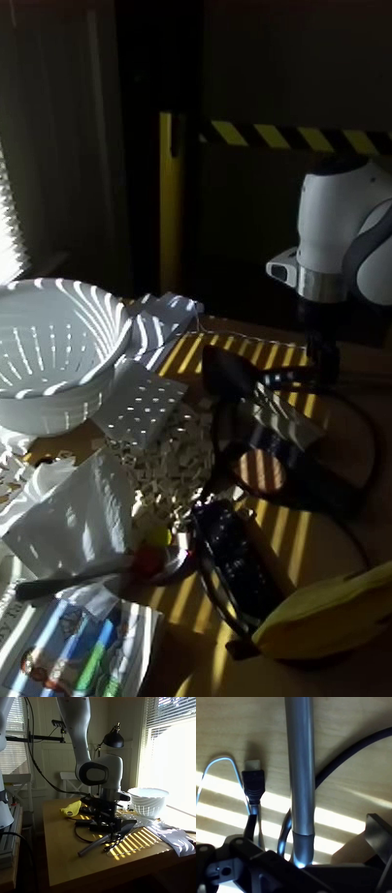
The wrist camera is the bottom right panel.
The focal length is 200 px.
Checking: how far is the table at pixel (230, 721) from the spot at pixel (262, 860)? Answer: 5.2 inches
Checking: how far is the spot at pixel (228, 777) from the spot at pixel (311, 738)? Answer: 3.3 inches
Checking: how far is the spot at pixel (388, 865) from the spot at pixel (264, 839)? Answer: 5.2 inches
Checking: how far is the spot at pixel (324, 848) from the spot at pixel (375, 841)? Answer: 2.7 inches
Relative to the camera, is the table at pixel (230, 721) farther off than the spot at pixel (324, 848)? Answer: no
